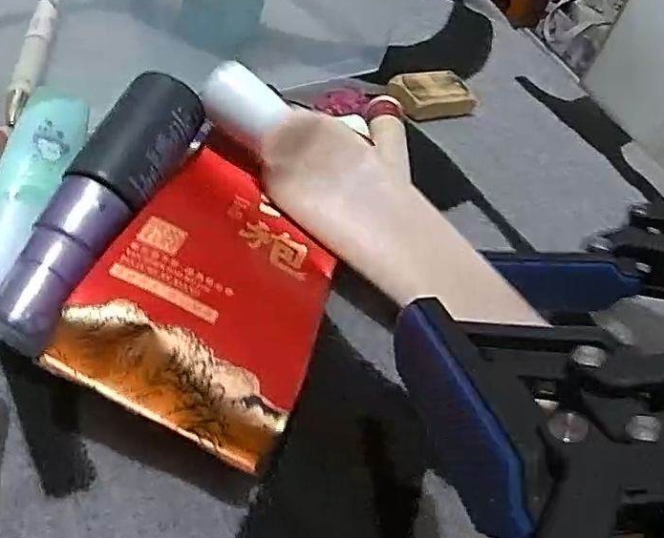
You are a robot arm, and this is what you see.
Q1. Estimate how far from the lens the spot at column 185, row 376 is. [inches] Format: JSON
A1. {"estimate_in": 4.8}

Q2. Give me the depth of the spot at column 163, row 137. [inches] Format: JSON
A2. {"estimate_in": 6.0}

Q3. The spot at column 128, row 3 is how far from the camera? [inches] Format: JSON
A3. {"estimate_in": 6.3}

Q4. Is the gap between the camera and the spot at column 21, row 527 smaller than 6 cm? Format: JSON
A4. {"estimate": false}

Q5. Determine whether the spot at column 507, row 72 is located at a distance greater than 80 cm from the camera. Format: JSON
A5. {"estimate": false}

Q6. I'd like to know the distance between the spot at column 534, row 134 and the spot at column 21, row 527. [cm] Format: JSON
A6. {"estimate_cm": 27.0}

